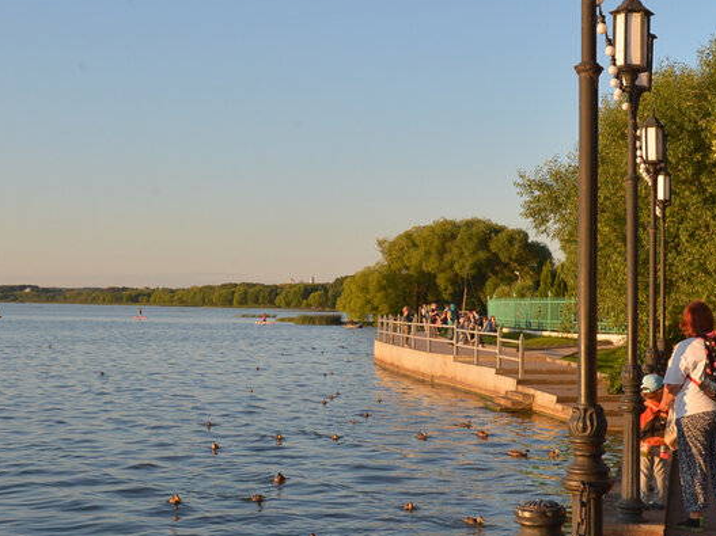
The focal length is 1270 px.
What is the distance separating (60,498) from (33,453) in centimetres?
675

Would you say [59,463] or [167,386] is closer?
[59,463]

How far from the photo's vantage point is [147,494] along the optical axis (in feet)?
67.3

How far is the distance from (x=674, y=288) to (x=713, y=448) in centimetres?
2076

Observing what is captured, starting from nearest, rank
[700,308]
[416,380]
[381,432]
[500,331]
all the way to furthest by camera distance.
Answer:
[700,308] < [381,432] < [500,331] < [416,380]

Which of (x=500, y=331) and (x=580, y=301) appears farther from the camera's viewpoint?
(x=500, y=331)

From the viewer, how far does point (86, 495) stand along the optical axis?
20531 millimetres

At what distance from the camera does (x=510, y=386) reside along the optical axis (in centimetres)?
3502

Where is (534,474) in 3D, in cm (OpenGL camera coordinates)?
(299, -350, -2126)

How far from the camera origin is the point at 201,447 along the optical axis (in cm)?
2794

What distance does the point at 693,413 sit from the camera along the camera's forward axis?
11.2 m

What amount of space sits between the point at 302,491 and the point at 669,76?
2142 cm

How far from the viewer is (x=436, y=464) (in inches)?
914

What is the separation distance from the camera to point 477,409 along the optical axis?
3547 centimetres

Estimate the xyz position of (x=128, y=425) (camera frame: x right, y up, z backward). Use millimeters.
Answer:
(-6018, -4154, -33538)

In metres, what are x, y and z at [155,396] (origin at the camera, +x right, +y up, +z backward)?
(-7.10, -4.56, -44.88)

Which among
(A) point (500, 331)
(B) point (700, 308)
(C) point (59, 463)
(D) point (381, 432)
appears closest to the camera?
(B) point (700, 308)

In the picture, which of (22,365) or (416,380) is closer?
(416,380)

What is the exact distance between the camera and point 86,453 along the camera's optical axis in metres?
26.8

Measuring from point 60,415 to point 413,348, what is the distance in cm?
1923

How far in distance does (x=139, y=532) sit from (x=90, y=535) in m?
0.63

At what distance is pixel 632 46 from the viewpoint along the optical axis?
433 inches

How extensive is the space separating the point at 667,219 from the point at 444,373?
14.3 metres
